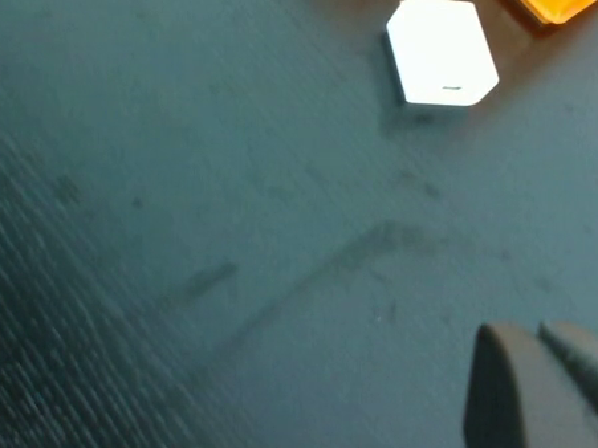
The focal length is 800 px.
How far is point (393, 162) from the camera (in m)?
0.421
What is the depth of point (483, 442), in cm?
10.0
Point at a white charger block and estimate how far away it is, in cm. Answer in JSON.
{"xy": [443, 55], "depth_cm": 43.5}
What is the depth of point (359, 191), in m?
0.407
